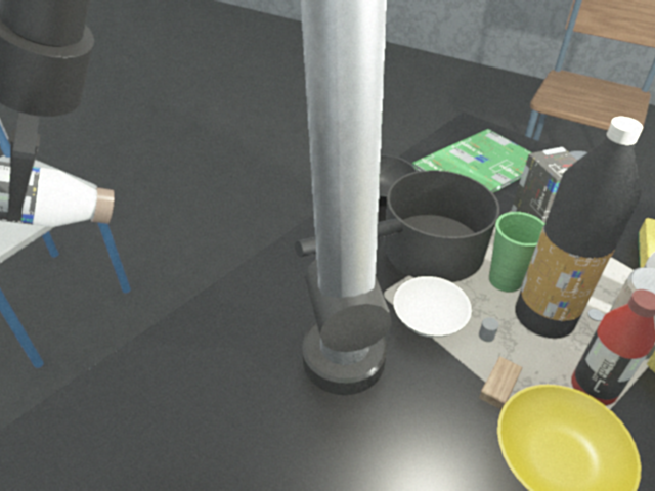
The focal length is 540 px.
Straight-line distance, the bowl @ column 566, row 442 to pixel column 452, row 326?
1: 20 cm 2: 33 cm 3: 12 cm
1

camera to the book @ column 480, row 160 distance pls
1: 105 cm 2: 216 cm
1

What distance is there between the cup @ column 512, row 253 and the book @ column 480, row 160?
1: 37 cm 2: 72 cm
1

Tell me the distance from the viewpoint to the cup @ column 512, row 253.
1: 31 cm 2: 74 cm 3: 48 cm 4: 113 cm
2

What is the depth value of the bowl @ column 566, row 442?
1: 62 cm 2: 19 cm 3: 29 cm 4: 42 cm
1

How much further from the camera does pixel column 607, row 0 appear to be than pixel column 508, row 218?
1: 215 cm 2: 140 cm
2

